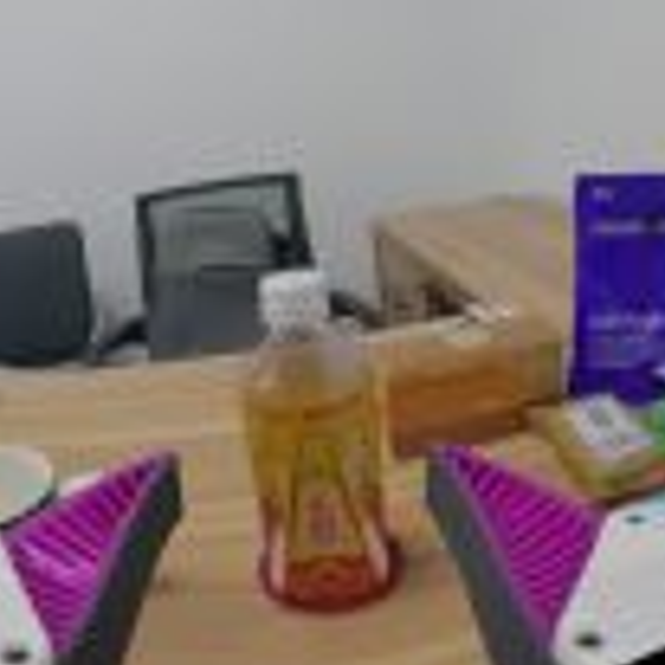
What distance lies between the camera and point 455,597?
296 millimetres

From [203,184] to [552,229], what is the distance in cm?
83.4

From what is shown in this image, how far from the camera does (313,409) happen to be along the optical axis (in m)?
0.241

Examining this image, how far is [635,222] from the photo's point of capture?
410 millimetres

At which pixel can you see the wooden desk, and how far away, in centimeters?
(293, 655), 26.7 centimeters

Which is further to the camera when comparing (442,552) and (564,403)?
(564,403)

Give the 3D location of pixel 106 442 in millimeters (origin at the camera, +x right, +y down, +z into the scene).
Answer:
(-211, 111, 501)

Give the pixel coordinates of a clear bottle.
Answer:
[319, 448]

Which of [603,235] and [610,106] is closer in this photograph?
[603,235]

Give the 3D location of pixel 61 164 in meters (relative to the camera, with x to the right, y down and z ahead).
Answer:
(-0.812, -0.478, 1.493)

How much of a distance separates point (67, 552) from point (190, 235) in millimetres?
1185

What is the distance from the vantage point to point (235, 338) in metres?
1.207

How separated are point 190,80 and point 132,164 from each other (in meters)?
0.303

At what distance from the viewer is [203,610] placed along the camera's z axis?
0.994ft

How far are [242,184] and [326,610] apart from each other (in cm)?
119.8

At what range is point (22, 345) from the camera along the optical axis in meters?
1.360

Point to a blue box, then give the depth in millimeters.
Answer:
(642, 280), 418 millimeters

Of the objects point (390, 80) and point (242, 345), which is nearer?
point (242, 345)

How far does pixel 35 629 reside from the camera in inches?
2.65

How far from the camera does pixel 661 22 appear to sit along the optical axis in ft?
2.653
